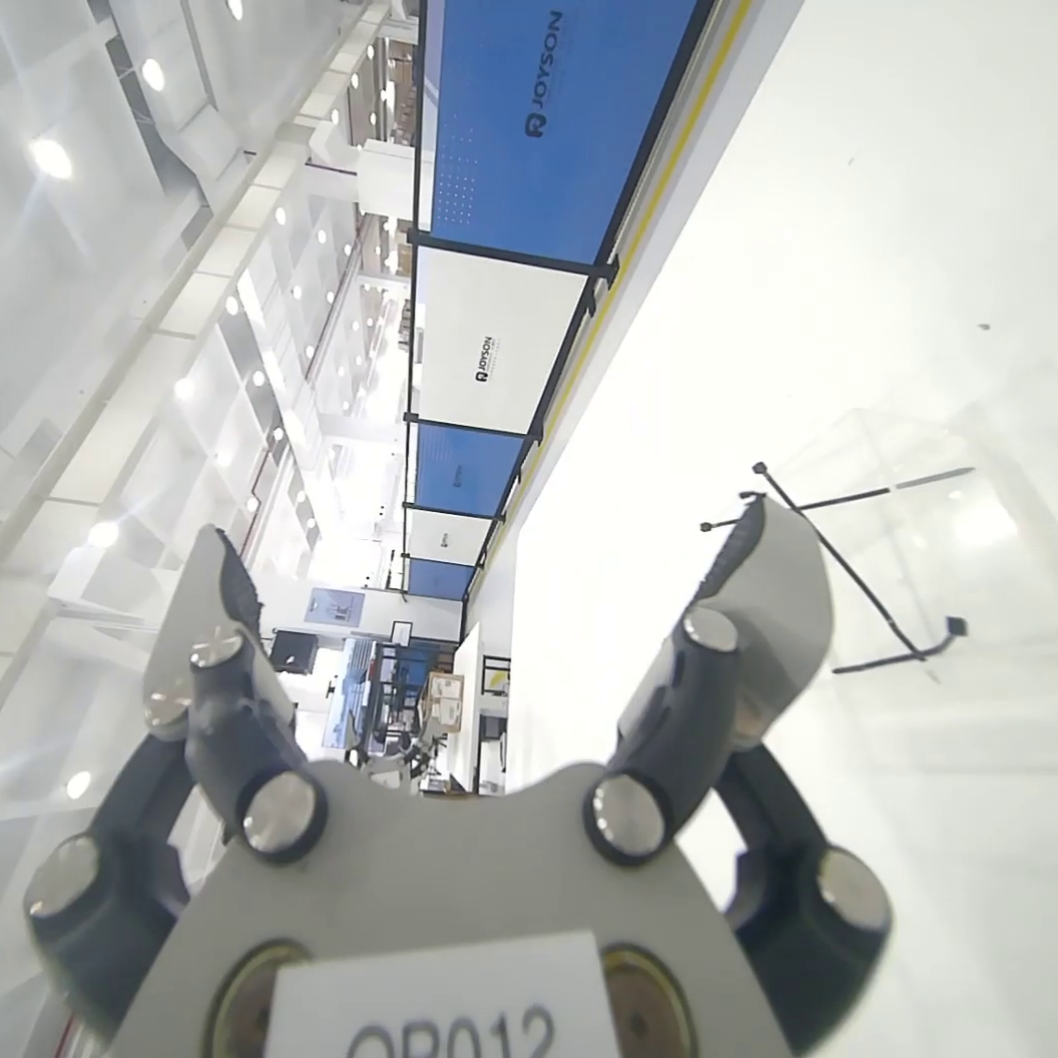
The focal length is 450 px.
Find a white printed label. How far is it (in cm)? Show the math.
Pixel: (531, 997)
Opposite edges: (275, 994), (605, 994)
Apparent size = 605 - 275 = 330 px
Real size ≈ 3.2 cm
Distance = focal length × real size / apparent size = 450 × 3.2 / 330 = 4.4 cm
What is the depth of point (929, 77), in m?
0.207
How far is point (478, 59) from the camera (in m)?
1.390
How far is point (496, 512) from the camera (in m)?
3.775
